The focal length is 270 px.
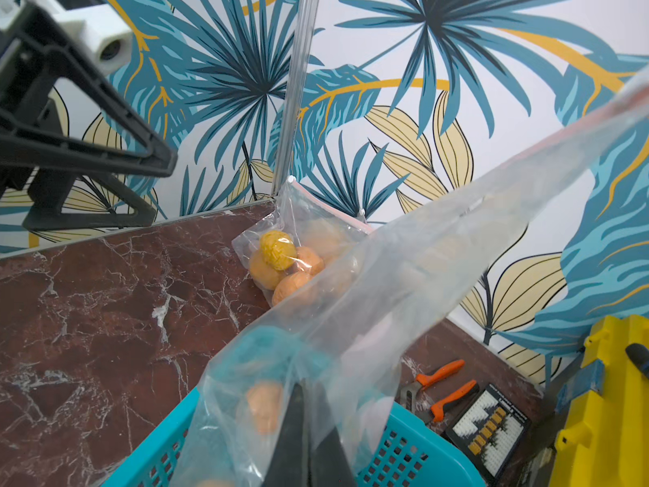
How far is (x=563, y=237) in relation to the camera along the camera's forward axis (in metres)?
0.478

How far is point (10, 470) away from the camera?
242mm

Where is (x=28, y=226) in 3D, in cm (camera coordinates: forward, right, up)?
(17.2, -20.3, 1.1)

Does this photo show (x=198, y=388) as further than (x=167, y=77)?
No

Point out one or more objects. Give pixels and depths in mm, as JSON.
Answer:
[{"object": "small bit case", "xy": [488, 431], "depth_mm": 395}]

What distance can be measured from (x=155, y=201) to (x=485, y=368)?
0.768 m

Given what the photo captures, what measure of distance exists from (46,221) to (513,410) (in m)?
0.598

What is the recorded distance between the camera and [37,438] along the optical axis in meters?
0.265

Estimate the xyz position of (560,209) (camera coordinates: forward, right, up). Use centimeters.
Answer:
(47.2, 38.1, 5.2)

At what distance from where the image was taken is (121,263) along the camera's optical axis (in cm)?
46.9

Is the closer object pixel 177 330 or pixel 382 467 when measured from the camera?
pixel 382 467

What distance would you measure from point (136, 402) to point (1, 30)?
0.350 metres

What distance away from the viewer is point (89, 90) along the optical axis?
0.406 ft

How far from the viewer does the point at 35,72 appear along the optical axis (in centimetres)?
11.0

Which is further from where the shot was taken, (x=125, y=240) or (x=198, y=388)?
(x=125, y=240)

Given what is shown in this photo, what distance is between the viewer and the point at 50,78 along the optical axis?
0.116m

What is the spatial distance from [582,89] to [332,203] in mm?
509

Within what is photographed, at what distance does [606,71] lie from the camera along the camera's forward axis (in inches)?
15.95
